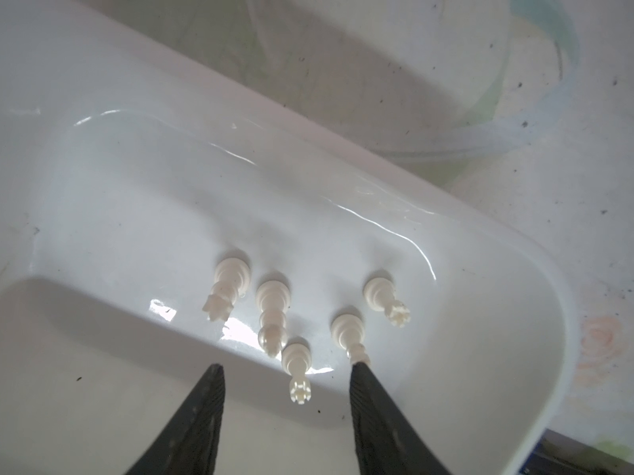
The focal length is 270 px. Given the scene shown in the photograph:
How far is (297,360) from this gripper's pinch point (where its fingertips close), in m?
0.062

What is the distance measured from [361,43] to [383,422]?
0.149 meters

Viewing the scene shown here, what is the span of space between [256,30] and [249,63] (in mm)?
15

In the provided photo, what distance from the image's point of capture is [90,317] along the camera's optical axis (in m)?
0.139

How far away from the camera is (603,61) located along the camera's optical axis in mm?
155

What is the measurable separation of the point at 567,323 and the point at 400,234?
0.231 feet

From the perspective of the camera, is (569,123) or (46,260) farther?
(569,123)

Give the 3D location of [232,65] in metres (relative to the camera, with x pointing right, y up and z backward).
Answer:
(-0.042, 0.080, -0.126)

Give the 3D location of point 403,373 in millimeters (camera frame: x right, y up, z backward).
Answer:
(51, -77, -171)

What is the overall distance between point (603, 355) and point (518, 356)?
0.438 feet

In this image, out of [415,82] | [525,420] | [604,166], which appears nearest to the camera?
[525,420]

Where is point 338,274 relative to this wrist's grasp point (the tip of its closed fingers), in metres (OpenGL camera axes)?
(0.023, 0.028, -0.060)

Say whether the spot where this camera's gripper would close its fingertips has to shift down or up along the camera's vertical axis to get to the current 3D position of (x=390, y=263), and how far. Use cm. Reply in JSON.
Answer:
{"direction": "up", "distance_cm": 3.4}

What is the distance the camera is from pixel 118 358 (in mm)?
146

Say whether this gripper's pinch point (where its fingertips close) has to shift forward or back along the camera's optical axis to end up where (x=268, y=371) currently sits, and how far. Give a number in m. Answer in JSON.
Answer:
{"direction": "forward", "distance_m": 0.068}

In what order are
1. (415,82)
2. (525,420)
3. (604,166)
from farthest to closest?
(604,166)
(415,82)
(525,420)

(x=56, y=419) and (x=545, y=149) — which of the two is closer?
(x=56, y=419)

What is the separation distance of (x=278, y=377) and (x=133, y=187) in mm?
131

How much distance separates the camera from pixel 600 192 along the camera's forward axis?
0.566 feet

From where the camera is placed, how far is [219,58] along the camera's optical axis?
125mm

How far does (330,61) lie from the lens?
0.134 m

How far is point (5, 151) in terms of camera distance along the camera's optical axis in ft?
0.319

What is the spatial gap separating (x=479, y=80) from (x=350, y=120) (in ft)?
0.230

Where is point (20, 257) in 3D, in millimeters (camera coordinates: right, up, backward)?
(-153, -10, -122)

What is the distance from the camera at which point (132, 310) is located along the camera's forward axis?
143 millimetres

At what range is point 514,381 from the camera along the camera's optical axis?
0.398 ft

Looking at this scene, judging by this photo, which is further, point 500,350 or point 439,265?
point 439,265
